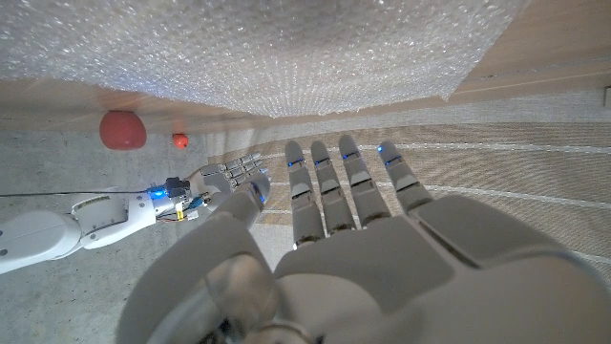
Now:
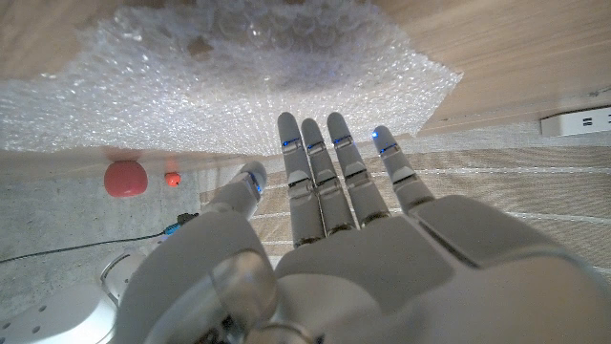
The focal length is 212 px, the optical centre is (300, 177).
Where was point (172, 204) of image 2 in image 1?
[180, 167]
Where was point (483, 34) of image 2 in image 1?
out of view
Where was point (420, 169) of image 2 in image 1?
[445, 142]
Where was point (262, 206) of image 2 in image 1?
[269, 174]
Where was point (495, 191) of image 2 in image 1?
[531, 172]
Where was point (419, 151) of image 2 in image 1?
[446, 122]
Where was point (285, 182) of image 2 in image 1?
hidden
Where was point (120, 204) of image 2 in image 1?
[128, 162]
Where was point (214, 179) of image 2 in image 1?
[222, 143]
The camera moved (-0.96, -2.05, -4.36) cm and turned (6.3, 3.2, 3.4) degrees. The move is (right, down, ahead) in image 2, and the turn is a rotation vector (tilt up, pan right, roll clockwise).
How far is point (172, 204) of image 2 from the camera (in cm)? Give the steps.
In image 1: (180, 167)
Lens distortion: small
Corrected for the turn = (180, 167) rotated by (-6.3, -3.2, -3.4) degrees = (164, 198)
Shift in x = 164 - 172 = -8 px, too small to triangulate
Depth ≈ 98.7 cm
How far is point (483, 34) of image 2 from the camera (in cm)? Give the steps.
In image 1: out of view, so can't triangulate
Depth ≈ 13.2 cm
